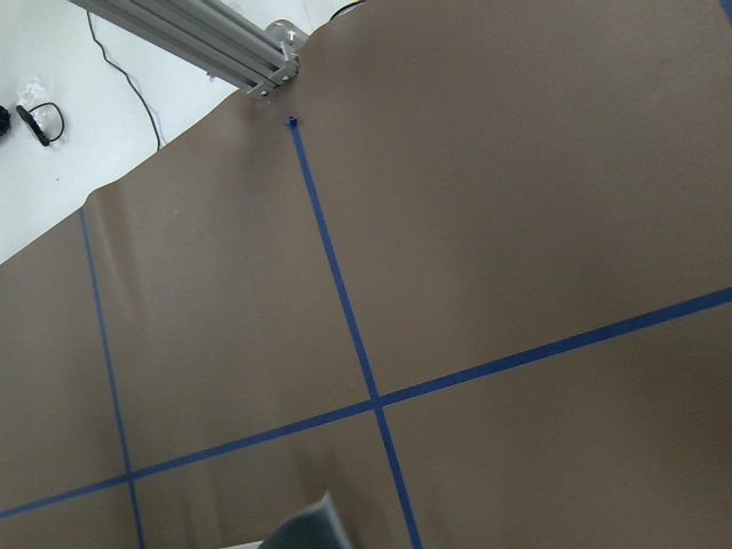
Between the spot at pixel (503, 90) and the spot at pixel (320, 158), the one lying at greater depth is the spot at pixel (320, 158).
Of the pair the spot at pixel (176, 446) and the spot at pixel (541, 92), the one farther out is the spot at pixel (176, 446).
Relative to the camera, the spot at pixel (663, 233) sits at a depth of 41.3 centimeters.
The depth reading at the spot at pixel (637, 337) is 41.9 centimeters.
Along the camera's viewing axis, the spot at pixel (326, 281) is 57.2 centimeters out.
